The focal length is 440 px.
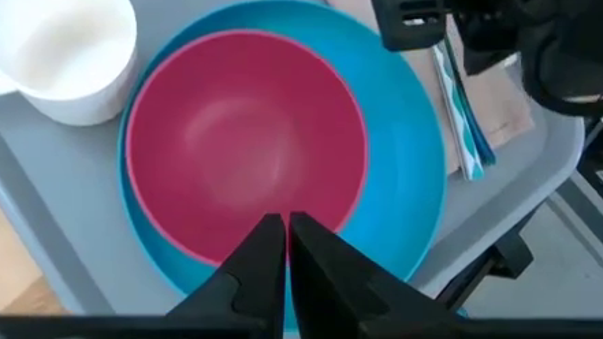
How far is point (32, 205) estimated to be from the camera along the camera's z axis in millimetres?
295

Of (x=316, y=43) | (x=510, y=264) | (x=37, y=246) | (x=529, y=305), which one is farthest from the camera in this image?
(x=529, y=305)

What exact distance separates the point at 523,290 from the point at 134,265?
135.6 cm

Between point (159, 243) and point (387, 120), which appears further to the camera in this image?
point (387, 120)

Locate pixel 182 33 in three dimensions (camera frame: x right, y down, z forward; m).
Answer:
(-0.090, -0.103, 0.323)

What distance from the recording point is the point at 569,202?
1.48 m

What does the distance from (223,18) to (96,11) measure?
0.330 feet

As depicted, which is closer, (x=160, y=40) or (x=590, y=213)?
(x=160, y=40)

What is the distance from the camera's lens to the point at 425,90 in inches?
14.53

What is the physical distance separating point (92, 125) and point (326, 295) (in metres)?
0.30

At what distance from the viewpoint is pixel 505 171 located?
42.0cm

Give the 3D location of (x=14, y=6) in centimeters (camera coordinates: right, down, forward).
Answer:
(-17.2, -9.8, 24.2)

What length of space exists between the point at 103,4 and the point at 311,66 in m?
0.14

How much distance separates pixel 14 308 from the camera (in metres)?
0.29

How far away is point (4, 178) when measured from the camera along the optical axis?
0.28 metres

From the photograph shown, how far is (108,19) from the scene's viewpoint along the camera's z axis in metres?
0.27

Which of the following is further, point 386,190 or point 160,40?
point 386,190

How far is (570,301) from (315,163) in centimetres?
142.6

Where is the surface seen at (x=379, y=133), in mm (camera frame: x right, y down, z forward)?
(64, -31, 383)

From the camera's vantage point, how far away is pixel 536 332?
0.04 meters

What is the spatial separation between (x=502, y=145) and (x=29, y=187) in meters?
0.40

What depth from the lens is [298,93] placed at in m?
0.32

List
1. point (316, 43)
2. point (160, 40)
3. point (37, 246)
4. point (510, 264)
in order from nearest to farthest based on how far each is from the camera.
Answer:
1. point (37, 246)
2. point (160, 40)
3. point (316, 43)
4. point (510, 264)
